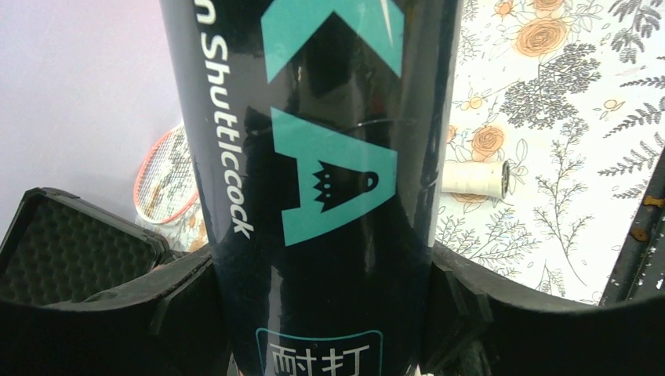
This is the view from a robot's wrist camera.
quick q: the point at (382, 265) under 6 cm from the cam? Return a boolean.
=> False
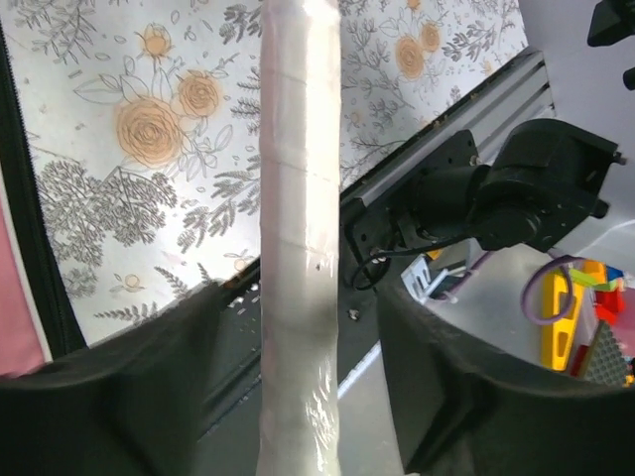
quick q: the point at (247, 417) under 21 cm from the cam? Return a boolean.
=> False
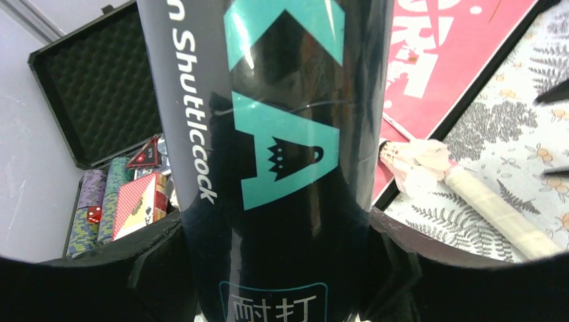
quick q: the point at (66, 127) under 20 cm from the cam? Return a boolean.
=> False
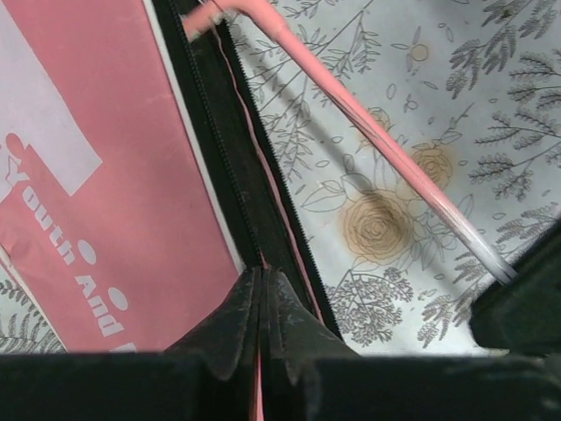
quick q: the point at (394, 5) under 40 cm from the cam? Return a boolean.
=> True
